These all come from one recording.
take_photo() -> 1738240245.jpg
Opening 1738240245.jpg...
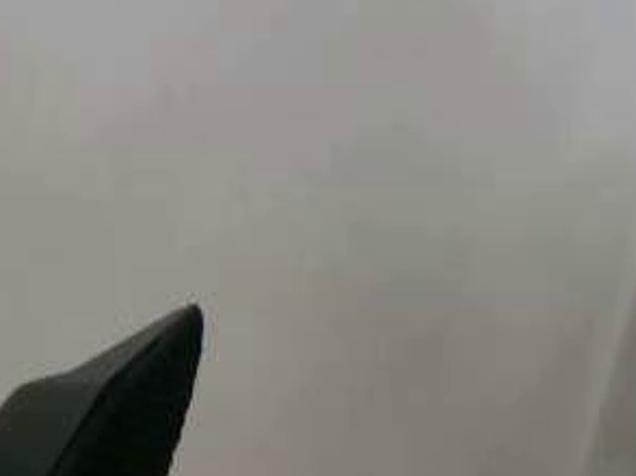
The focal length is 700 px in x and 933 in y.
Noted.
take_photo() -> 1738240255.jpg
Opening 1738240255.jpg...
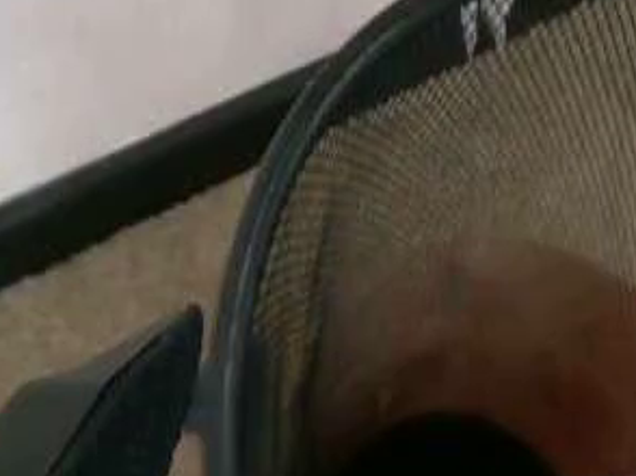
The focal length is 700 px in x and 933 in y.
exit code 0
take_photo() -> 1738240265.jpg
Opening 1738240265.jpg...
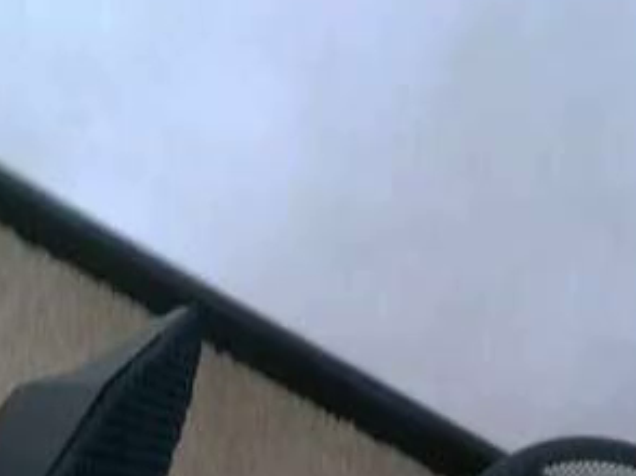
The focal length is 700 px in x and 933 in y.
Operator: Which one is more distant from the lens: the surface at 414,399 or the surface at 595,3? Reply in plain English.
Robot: For the surface at 414,399 versus the surface at 595,3, the deeper object is the surface at 414,399.
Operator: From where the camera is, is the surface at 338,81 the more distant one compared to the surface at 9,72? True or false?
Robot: false
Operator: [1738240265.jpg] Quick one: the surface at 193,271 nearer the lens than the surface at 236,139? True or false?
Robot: false
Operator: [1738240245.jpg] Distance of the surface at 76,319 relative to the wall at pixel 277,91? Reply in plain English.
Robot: The straight-line distance between the wall at pixel 277,91 and the surface at 76,319 is 18.6 cm.
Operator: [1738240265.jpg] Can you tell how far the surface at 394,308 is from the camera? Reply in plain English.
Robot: The range from the camera to the surface at 394,308 is 53.3 cm.
